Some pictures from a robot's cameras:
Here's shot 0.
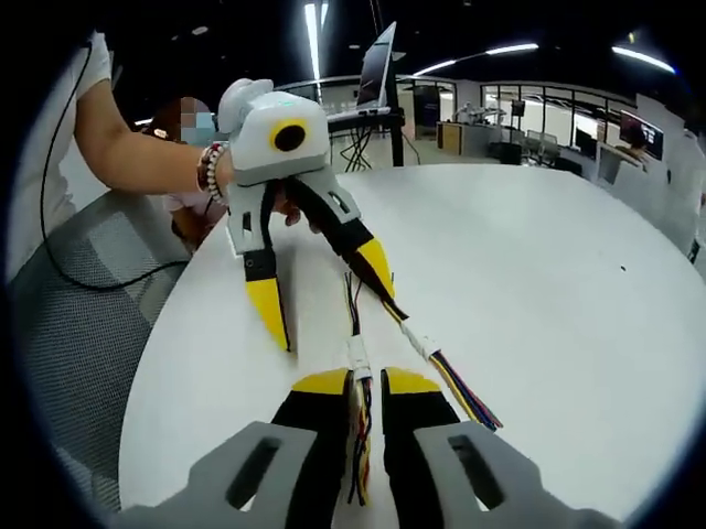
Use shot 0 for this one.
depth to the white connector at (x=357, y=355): 5.7 inches
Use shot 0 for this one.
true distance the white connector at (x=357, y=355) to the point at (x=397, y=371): 1.7 inches
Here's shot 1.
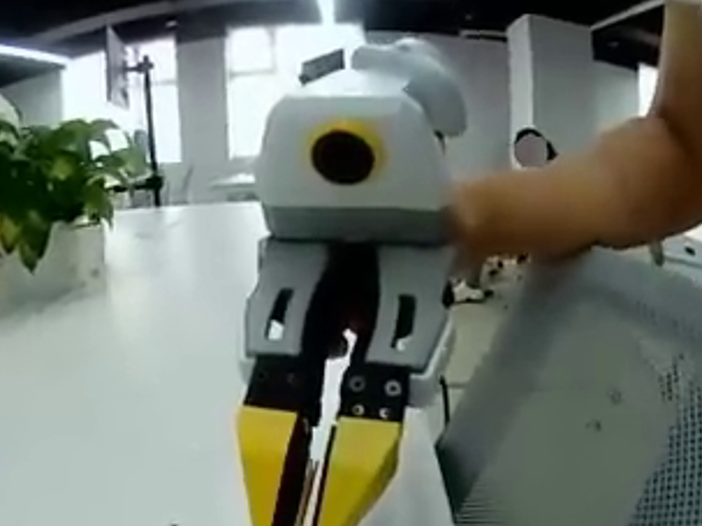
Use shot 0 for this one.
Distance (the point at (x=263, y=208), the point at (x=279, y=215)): 8.3 inches
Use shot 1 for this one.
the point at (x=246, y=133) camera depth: 210.6 inches
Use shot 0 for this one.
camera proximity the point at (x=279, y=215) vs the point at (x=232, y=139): the point at (x=232, y=139)
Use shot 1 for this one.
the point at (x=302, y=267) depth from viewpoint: 7.9 inches
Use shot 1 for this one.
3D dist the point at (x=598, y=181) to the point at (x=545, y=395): 5.6 inches
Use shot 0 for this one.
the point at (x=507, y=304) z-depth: 6.5 inches
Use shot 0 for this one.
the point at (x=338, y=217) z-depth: 7.1 inches
